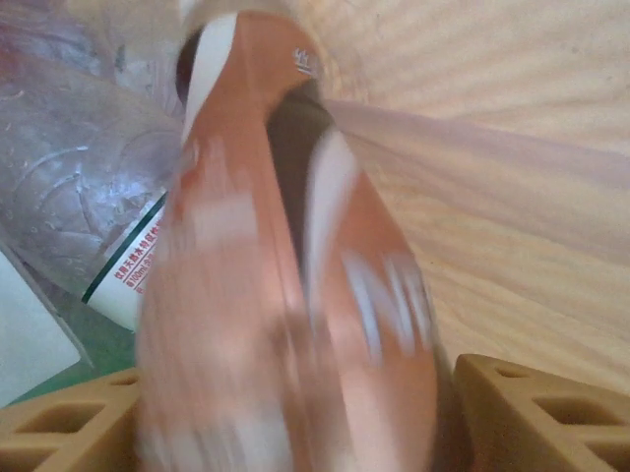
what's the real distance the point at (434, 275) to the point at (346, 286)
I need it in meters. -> 0.154 meters
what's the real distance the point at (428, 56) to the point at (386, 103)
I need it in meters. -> 0.032 meters
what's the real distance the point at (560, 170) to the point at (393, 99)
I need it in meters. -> 0.117 meters
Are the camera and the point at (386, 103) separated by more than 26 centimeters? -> No
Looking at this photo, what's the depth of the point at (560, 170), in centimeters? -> 22.3 centimeters
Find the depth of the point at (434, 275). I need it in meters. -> 0.210 meters
